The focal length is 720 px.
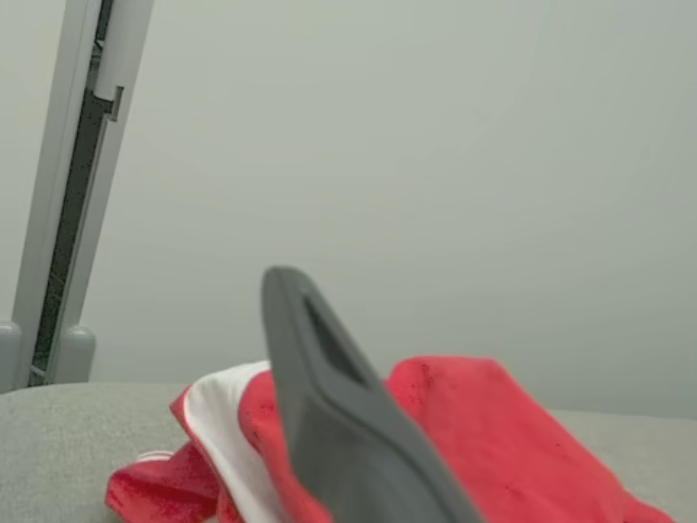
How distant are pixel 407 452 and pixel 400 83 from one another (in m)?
0.727

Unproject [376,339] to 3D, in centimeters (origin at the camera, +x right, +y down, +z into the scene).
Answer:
(2.8, 9.6, 91.7)

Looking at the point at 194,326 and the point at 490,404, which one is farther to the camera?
the point at 194,326

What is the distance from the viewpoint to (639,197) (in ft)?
3.326

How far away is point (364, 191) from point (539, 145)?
21.8 cm

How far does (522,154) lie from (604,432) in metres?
0.381

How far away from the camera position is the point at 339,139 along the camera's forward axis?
771mm

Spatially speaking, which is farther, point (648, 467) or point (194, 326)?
point (194, 326)

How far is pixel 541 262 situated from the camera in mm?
989

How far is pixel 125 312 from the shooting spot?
0.740 m

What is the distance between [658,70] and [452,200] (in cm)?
27.7

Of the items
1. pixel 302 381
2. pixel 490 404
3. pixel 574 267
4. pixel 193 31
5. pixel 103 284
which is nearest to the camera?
pixel 302 381

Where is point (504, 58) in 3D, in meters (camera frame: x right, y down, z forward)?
(0.157, -0.214, 0.821)

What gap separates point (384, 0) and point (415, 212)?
242mm

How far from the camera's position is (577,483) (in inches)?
9.62

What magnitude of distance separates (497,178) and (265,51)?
33.4 centimetres

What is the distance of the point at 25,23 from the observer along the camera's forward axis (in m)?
0.567

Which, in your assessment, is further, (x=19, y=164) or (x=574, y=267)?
(x=574, y=267)

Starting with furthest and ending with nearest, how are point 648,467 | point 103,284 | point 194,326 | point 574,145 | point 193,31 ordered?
point 574,145
point 194,326
point 103,284
point 193,31
point 648,467

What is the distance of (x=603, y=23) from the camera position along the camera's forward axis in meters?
0.862

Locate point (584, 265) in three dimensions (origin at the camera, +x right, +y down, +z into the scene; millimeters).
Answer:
(287, 5, 1027)

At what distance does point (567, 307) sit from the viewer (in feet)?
3.442

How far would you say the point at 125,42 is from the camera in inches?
24.44
